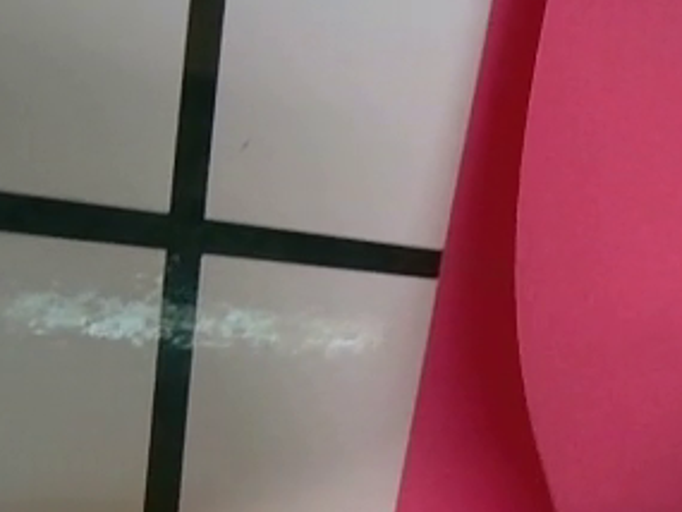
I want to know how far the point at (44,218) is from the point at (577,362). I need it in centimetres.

7.6 centimetres

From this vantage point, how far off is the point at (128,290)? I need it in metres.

0.104 metres

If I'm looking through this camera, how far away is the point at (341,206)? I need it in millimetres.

116 millimetres

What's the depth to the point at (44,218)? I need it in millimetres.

100 millimetres

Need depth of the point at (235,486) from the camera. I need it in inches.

4.4 inches

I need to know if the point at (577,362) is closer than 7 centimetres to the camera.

nope

